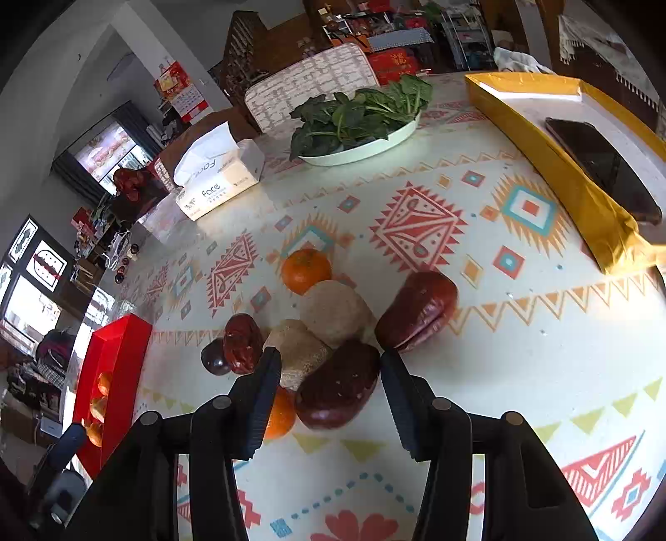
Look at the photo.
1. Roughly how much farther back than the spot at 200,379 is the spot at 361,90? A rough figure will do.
Roughly 4 cm
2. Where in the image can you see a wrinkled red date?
242,341
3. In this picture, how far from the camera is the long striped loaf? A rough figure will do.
Can't see any long striped loaf
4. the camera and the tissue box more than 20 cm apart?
Yep
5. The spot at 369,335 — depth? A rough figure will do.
Roughly 13 cm
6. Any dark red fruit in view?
Yep
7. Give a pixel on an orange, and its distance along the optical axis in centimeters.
281,414, 12 cm
